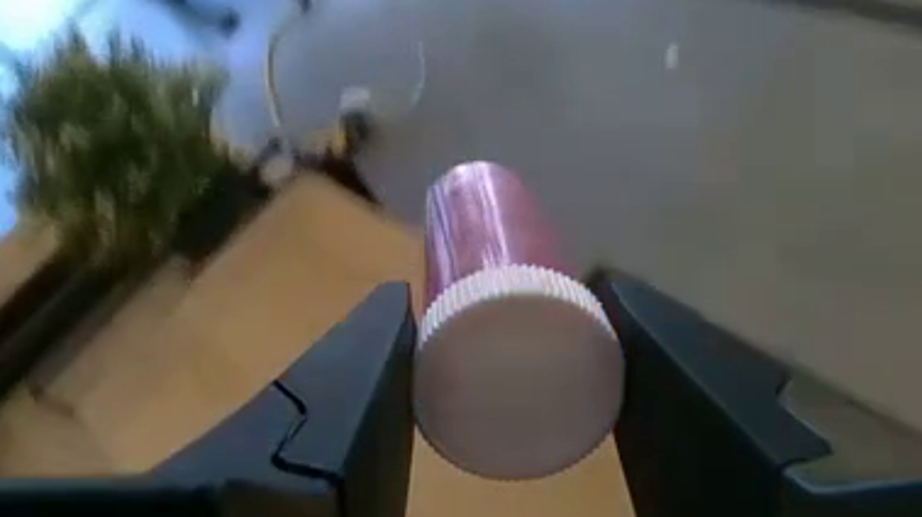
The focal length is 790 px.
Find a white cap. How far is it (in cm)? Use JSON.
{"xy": [518, 359], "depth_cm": 9.1}
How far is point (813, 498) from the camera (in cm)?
5.5
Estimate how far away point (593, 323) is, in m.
0.09
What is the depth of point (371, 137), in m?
1.96
